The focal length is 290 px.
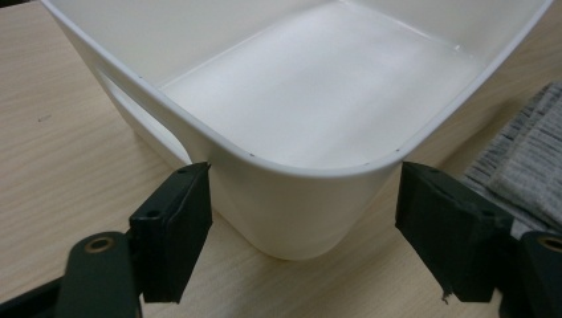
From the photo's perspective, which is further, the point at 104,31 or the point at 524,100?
the point at 524,100

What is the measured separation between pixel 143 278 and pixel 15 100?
0.24 meters

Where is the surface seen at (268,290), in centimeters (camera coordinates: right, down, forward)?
(-0.6, 6.5, 14.3)

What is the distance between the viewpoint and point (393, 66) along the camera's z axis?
0.795 feet

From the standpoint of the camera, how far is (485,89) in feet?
0.78

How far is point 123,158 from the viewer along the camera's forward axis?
0.19 meters

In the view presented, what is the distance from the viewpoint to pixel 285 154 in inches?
7.42

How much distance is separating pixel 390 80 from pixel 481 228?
0.19 metres

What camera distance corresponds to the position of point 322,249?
14.6 centimetres

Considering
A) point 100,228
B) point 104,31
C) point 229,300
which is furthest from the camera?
point 104,31

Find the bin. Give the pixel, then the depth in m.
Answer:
[318,93], 0.222 m

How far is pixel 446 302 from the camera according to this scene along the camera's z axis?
0.461 feet

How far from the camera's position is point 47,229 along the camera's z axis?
159 millimetres

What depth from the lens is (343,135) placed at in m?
0.20

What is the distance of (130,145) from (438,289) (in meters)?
0.20

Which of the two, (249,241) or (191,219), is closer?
(191,219)

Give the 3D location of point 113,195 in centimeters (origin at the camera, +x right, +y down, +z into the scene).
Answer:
(-10.1, 2.2, 17.3)
